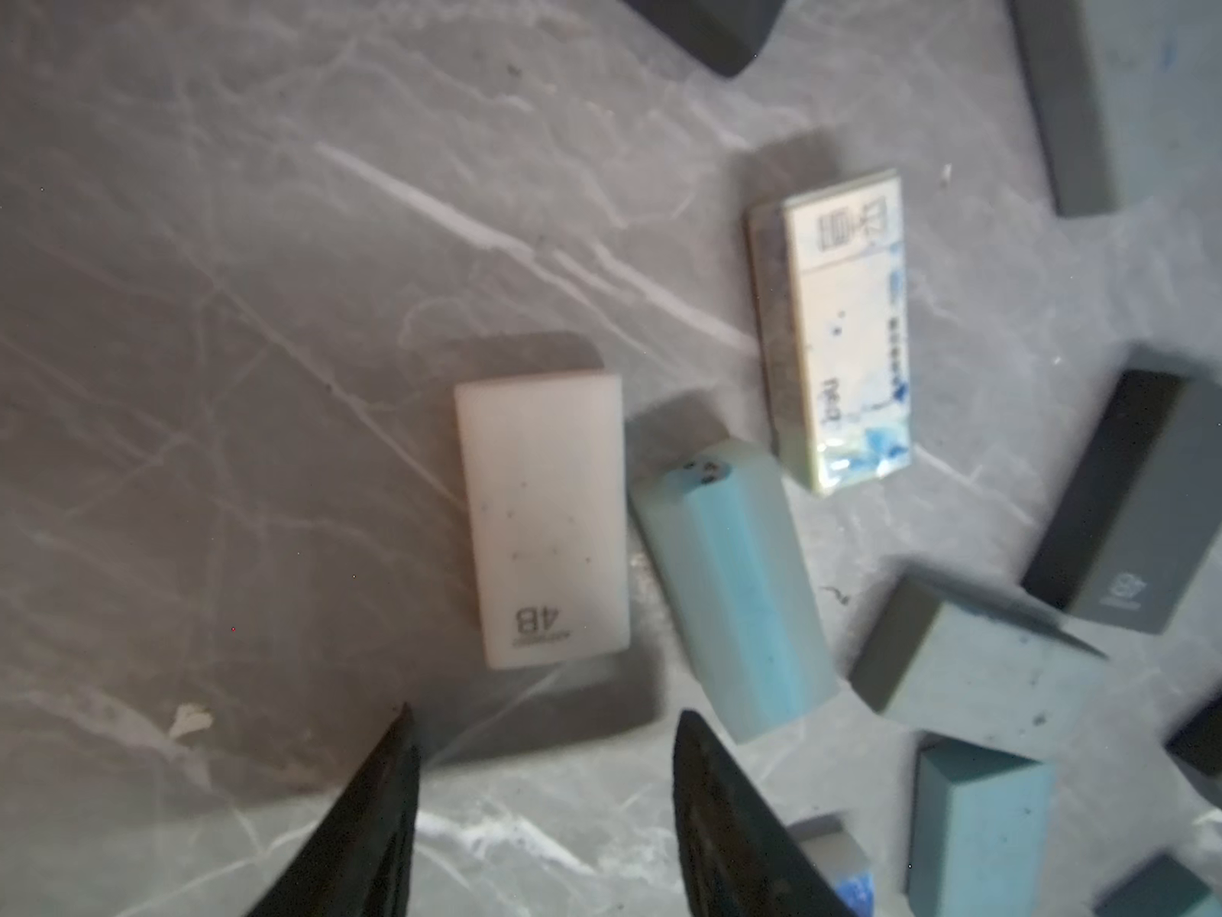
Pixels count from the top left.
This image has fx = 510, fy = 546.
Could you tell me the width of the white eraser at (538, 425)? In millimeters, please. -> It's about 24 mm across.
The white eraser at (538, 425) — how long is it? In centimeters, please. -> 4.4 cm.
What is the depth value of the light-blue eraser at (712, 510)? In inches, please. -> 3.0 in from the camera.
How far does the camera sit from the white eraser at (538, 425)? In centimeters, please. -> The white eraser at (538, 425) sits about 7.5 cm away.
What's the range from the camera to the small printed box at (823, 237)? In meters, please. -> About 0.071 m from the camera.
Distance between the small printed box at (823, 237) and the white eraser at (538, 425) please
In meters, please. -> I'd say 0.046 m.
